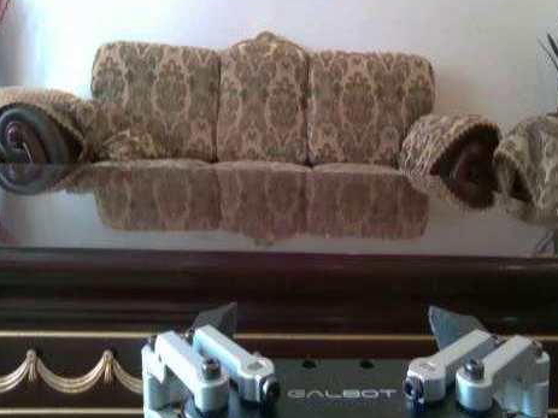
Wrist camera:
- estimated depth of pixel (104, 228): 2 feet
- pixel (254, 280) depth estimate: 2 feet
- closer to camera (pixel (282, 56) vs pixel (156, 158)): pixel (156, 158)
- depth order pixel (256, 92) vs pixel (246, 262) - farther: pixel (256, 92)
- point-to-point distance pixel (104, 228)–pixel (256, 92): 6 feet
- straight-line distance pixel (246, 262) to pixel (282, 56): 6 feet
